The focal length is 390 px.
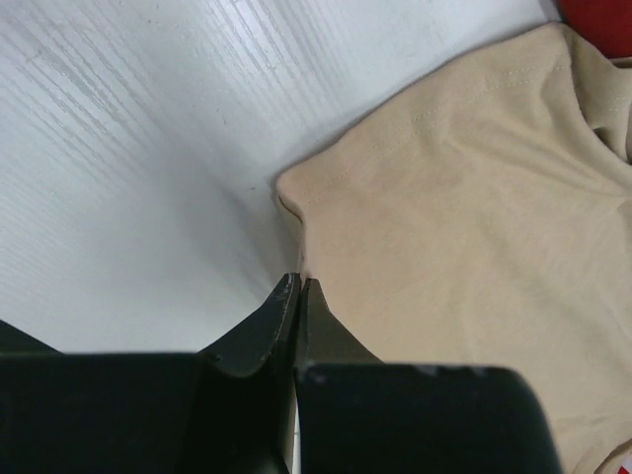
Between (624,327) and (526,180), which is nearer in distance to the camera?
(526,180)

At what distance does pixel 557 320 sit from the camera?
306 mm

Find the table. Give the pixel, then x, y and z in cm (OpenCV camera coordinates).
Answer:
(128,149), at (-7.5, -3.7, 15.7)

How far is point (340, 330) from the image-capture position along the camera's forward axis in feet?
0.301

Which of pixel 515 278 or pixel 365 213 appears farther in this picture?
pixel 515 278

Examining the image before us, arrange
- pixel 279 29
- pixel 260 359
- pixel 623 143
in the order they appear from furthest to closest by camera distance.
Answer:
pixel 623 143 > pixel 279 29 > pixel 260 359

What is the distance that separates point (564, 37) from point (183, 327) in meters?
0.237

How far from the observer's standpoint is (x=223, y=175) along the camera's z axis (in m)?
0.174

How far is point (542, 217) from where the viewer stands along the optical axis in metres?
0.245

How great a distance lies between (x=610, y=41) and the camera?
6.71 inches

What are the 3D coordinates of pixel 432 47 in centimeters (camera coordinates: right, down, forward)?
(5.3, -8.7, 17.3)

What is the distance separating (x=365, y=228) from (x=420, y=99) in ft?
0.232

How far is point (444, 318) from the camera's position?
10.60 inches

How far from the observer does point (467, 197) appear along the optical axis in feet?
0.717

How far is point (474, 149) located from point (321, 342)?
16.0 cm

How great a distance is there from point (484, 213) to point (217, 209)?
0.153 m

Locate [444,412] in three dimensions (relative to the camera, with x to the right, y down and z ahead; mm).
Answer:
(10, 13, 30)

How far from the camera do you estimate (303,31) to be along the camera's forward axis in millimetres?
154
